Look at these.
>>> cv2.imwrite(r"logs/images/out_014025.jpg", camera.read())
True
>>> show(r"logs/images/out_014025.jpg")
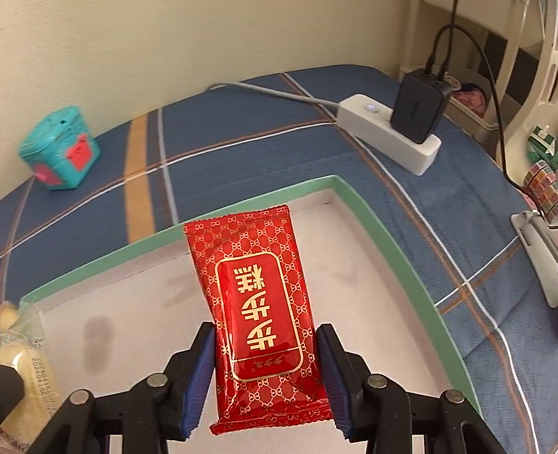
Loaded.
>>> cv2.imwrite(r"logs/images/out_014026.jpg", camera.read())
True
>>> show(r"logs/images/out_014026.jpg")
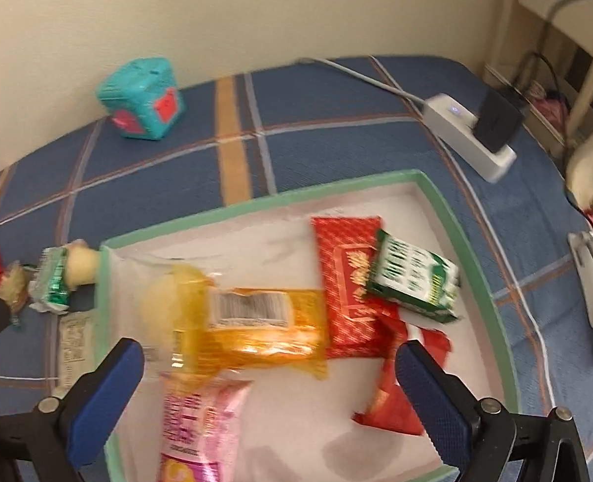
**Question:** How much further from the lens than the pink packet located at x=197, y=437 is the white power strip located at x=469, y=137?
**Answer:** 0.135 m

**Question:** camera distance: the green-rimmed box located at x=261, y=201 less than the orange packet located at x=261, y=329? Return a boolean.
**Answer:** False

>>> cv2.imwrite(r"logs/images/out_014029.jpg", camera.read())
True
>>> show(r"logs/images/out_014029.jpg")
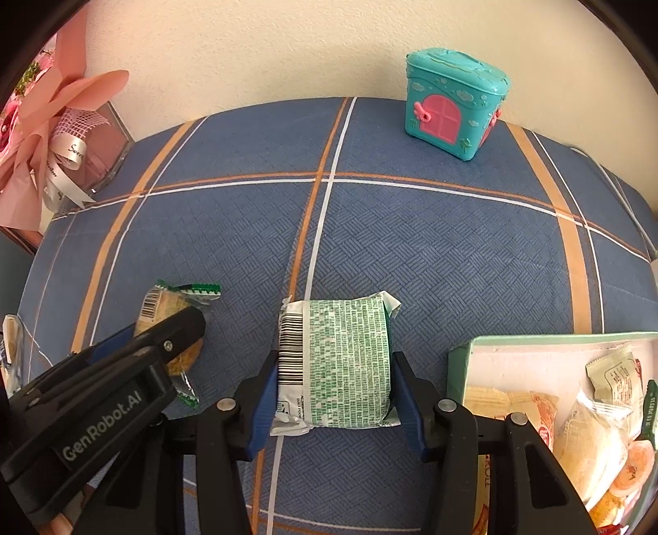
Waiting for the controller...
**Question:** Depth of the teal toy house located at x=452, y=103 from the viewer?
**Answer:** 0.136 m

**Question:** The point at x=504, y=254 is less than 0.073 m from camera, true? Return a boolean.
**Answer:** False

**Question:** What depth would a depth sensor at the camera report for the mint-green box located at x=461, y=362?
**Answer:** 0.100 m

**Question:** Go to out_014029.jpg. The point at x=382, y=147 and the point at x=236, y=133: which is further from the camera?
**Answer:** The point at x=236, y=133

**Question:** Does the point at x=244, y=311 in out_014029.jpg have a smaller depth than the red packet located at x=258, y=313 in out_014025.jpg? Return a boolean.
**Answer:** False

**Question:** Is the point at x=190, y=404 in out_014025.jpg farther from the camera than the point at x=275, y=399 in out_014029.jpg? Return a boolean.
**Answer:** False

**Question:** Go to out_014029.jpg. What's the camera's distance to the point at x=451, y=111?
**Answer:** 0.144 m

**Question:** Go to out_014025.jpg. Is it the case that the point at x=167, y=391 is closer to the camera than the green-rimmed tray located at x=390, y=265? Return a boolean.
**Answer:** True

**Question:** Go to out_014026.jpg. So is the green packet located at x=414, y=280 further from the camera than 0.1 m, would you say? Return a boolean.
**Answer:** True

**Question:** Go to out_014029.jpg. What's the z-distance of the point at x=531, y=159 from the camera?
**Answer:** 0.175 m

